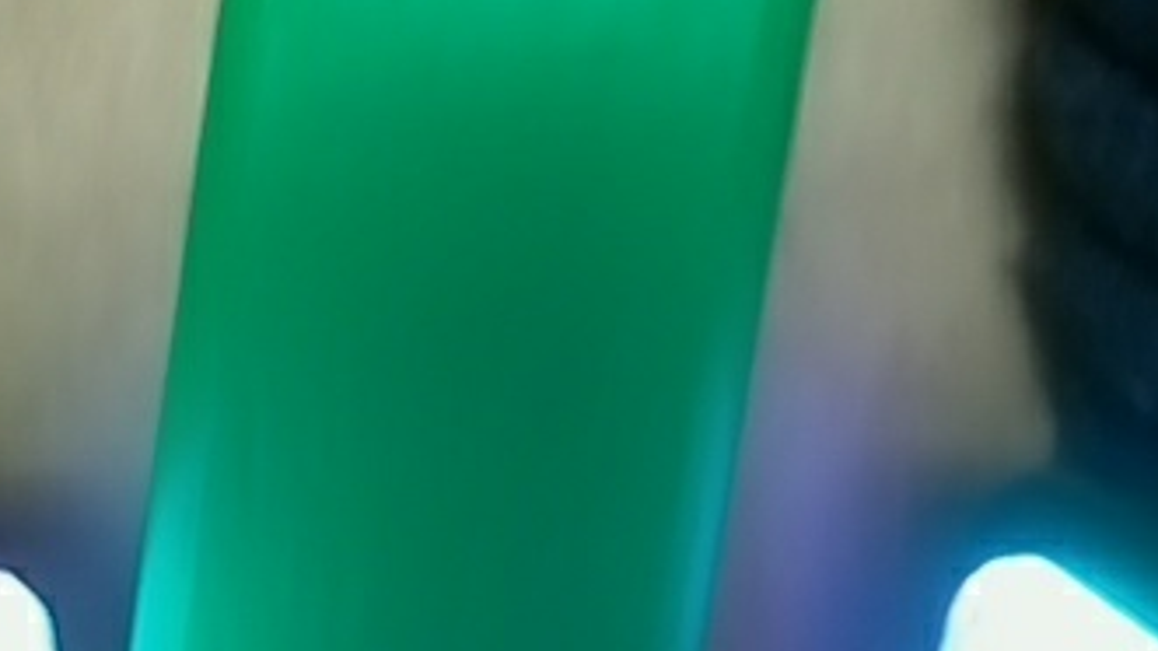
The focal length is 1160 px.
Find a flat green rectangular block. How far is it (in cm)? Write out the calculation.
Position in the image: (505, 187)
Endpoints: (204, 128), (777, 224)
Size in pixels = √((777 - 204)² + (224 - 128)²) = 581 px
Physical size ≈ 2.7 cm
Distance = focal length · physical size / size in pixels = 1160 · 2.7 / 581 = 5.4 cm
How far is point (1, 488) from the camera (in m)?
0.07
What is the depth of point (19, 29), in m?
0.07
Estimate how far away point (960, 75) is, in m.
0.07
